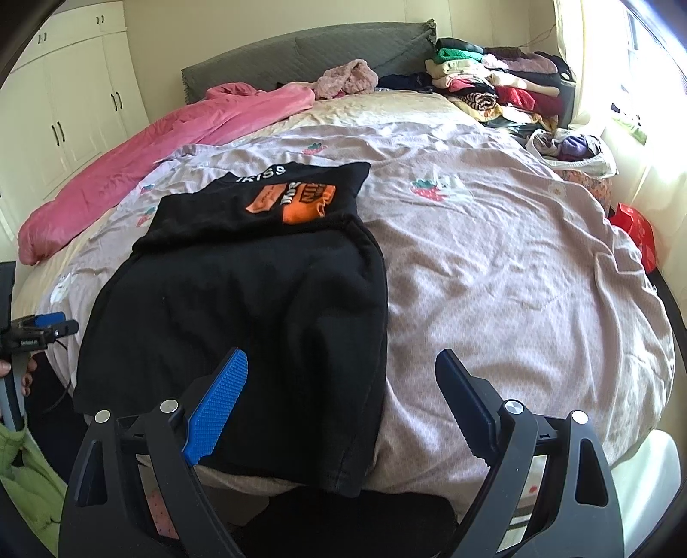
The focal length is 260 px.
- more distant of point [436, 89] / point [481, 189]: Point [436, 89]
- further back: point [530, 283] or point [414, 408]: Point [530, 283]
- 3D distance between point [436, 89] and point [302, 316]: 1813 millimeters
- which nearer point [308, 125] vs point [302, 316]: Point [302, 316]
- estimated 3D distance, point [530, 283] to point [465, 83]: 1613 millimeters
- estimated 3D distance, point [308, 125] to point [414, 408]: 938 millimeters
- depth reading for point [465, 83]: 1127 millimeters
